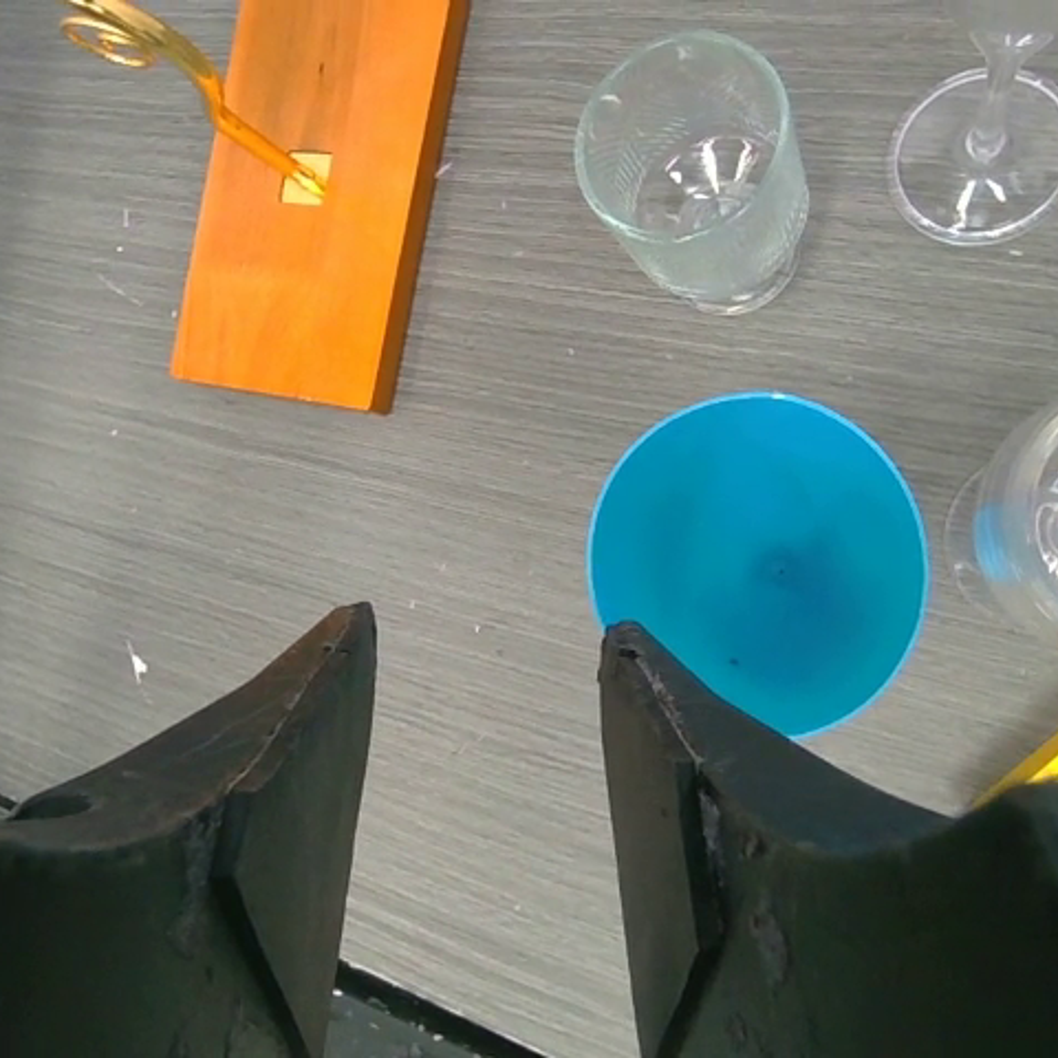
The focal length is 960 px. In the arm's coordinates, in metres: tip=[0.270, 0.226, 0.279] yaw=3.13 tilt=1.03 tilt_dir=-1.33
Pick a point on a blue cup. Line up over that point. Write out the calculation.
Blue cup: pixel (759, 556)
Where the gripper would land: (744, 632)
Offset right in the picture ~ 0.020 m
Offset up in the picture ~ 0.024 m
Picture right, in the arm's axes = (cos(yaw), sin(yaw)) = (cos(3.13), sin(3.13)) = (-1.000, 0.012)
Picture up, in the arm's axes = (-sin(yaw), cos(yaw)) = (-0.012, -1.000)
Move = offset right * picture right + offset up * picture up = 0.020 * (-1.000, 0.012) + 0.024 * (-0.012, -1.000) = (-0.020, -0.024) m
New position = tip + move = (0.270, 0.226) + (-0.020, -0.024) = (0.250, 0.202) m
Length of the move = sqrt((-0.020)**2 + (-0.024)**2) = 0.031 m
Already lined up (within 0.02 m)? 0.031 >= 0.02, so no
